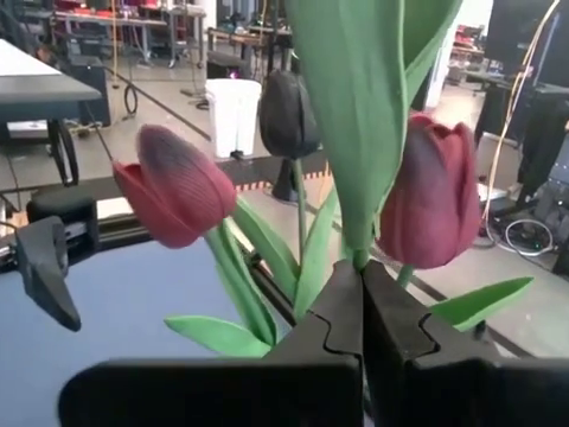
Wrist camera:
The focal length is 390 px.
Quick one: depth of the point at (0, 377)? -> 16.2 in
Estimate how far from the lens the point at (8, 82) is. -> 35.2 in
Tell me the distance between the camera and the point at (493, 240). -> 99.4 in
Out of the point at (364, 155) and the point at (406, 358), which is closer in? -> the point at (406, 358)
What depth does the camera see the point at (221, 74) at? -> 185.6 in
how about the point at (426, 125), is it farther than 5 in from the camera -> no
